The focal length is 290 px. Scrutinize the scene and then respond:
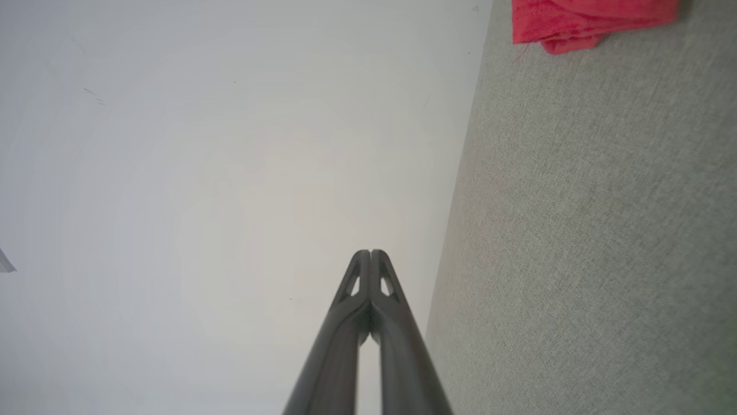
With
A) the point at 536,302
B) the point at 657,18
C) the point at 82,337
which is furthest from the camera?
the point at 82,337

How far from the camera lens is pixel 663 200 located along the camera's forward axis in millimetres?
119

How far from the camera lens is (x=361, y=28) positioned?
18.77 inches

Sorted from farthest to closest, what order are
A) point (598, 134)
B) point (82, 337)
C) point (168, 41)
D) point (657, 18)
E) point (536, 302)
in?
point (82, 337) → point (168, 41) → point (536, 302) → point (598, 134) → point (657, 18)

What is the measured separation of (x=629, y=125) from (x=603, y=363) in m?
0.121

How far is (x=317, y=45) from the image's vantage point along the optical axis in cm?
48.0

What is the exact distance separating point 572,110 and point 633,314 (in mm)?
115

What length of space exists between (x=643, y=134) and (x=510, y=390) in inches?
8.16

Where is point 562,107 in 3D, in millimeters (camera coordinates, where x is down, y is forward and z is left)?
(-62, 178, -121)

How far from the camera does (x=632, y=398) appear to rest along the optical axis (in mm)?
130

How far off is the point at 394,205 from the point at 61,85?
605 millimetres

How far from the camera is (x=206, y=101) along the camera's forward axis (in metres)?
0.486

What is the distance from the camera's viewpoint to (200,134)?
508 mm

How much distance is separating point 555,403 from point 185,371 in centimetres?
86.1

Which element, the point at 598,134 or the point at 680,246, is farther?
the point at 598,134

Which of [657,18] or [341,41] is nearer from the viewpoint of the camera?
[657,18]

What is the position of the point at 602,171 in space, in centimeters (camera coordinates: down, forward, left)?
(-1.9, 14.9, -12.3)

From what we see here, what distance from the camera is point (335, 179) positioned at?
0.555m

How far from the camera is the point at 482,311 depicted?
0.933 ft

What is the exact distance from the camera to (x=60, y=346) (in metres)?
0.648

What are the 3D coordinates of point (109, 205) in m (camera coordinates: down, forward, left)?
(-0.003, 0.538, 0.496)

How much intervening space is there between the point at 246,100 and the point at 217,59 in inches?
2.88

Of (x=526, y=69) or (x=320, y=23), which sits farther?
(x=320, y=23)
